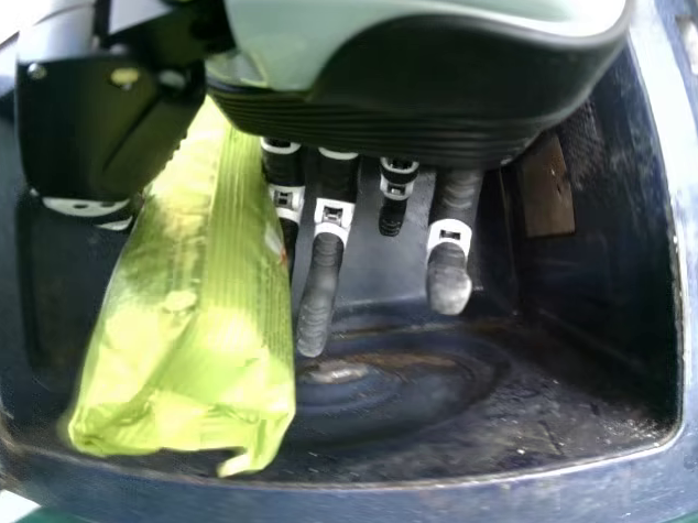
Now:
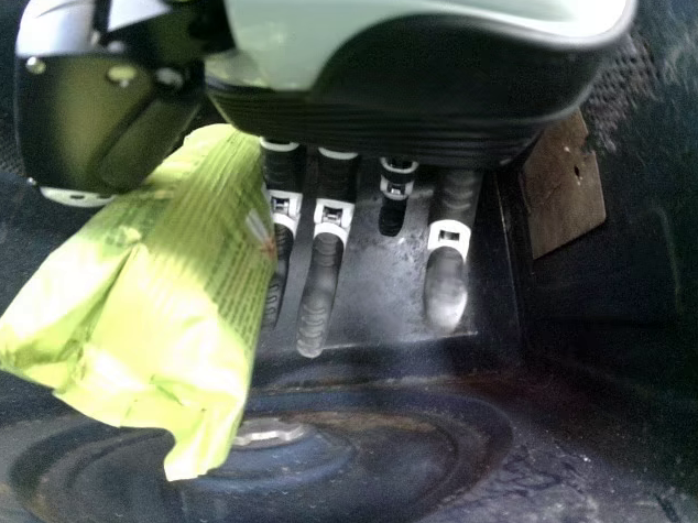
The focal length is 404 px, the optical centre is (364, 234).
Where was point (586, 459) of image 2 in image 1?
[556, 382]
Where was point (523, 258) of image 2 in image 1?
[520, 231]
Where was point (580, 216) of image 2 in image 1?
[559, 221]
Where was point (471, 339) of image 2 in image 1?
[478, 293]
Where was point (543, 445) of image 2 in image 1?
[531, 373]
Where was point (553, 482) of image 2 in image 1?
[535, 394]
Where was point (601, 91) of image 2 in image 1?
[576, 149]
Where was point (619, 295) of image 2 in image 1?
[580, 279]
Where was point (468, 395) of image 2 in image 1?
[478, 339]
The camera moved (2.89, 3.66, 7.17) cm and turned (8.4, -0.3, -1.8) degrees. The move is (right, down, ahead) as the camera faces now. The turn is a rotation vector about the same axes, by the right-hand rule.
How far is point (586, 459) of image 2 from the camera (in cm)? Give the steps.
Same point in image 1: (556, 382)
Lens distortion: too large to triangulate
Estimated depth ≈ 9.8 cm
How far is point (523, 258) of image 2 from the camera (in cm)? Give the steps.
Same point in image 1: (520, 231)
Lens distortion: too large to triangulate
Estimated depth ≈ 26.9 cm
